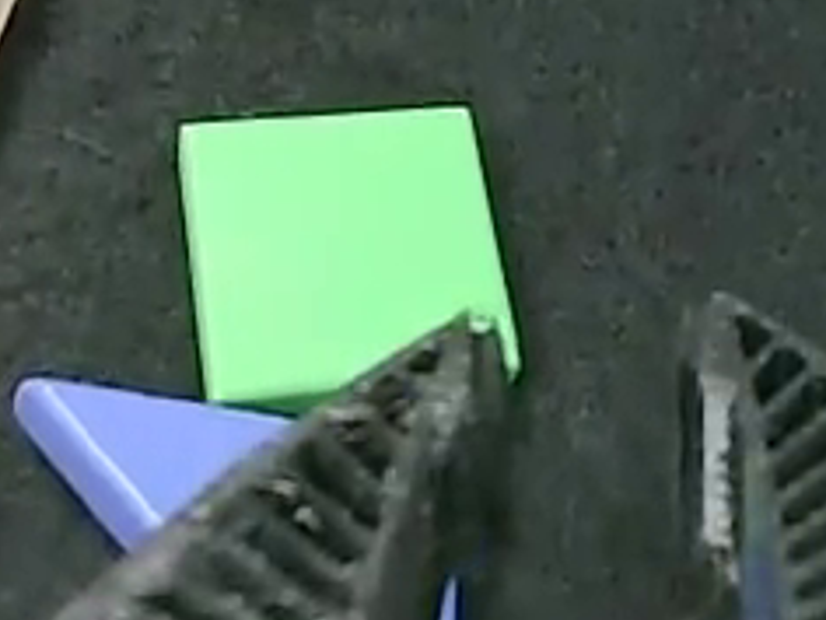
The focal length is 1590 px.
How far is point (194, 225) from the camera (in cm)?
18.1
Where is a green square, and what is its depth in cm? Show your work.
Position in the image: (341, 229)
Opposite edges: (190, 272), (496, 239)
Span in pixels = √((496 − 190)² + (272 − 239)²) = 308 px
Actual span ≈ 3.5 cm
Distance = focal length × actual span / span in pixels = 1590 × 3.5 / 308 = 18.1 cm
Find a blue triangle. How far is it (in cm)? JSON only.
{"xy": [138, 457], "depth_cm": 16.2}
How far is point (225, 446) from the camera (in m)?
0.166
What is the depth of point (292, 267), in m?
0.180
